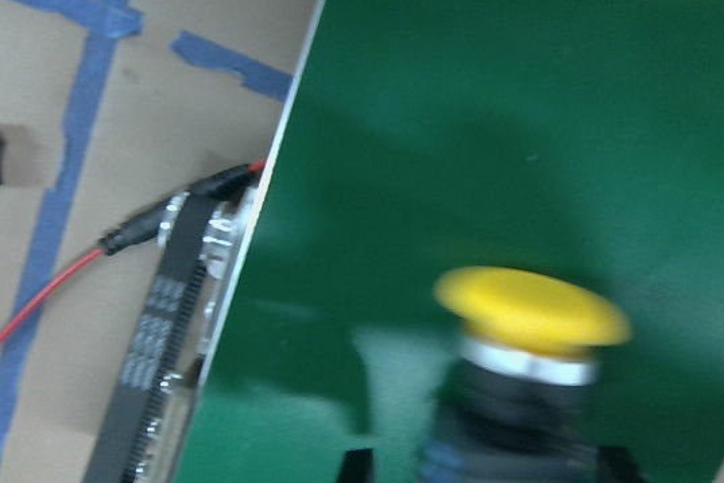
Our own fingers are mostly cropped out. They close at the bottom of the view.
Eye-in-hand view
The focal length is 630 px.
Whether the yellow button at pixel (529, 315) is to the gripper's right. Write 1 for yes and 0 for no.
1
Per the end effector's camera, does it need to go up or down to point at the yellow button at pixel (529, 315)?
Up.
